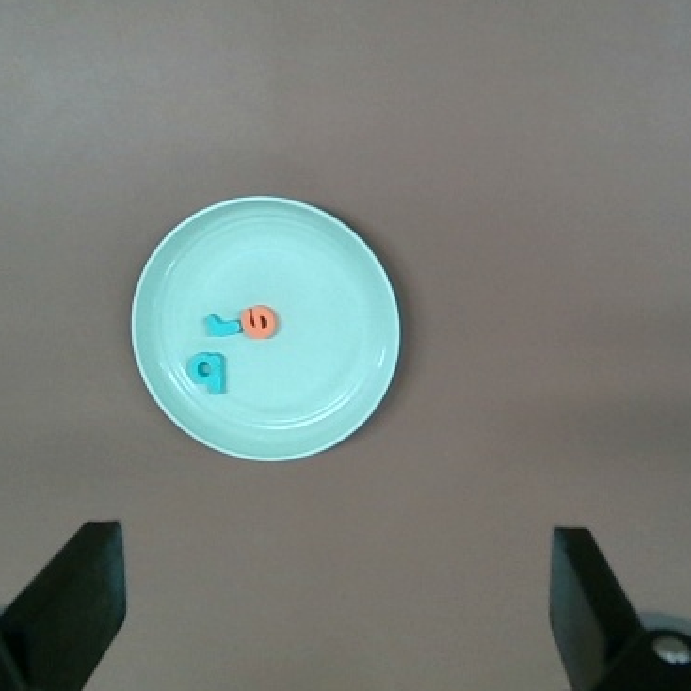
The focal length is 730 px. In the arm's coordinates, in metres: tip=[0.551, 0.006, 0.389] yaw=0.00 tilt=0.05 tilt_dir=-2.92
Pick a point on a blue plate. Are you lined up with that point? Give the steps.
Blue plate: pixel (302, 386)
Going straight down, the gripper lands at: (395, 297)
Error right in the image ≈ -0.073 m
Error up in the image ≈ -0.072 m
Image right, in the arm's axes = (cos(yaw), sin(yaw)) = (cos(0.00), sin(0.00)) = (1.000, 0.000)
Image up, in the arm's axes = (-sin(yaw), cos(yaw)) = (0.000, 1.000)
Move = error right · image right + error up · image up = -0.073 · (1.000, 0.000) + (-0.072) · (0.000, 1.000) = (-0.073, -0.072) m
New position = tip + move = (0.551, 0.006) + (-0.073, -0.072) = (0.478, -0.066) m
Length of the move = √((-0.073)² + (-0.072)²) = 0.103 m
Lined up (within 0.02 m)? 0.103 ≥ 0.02, so no
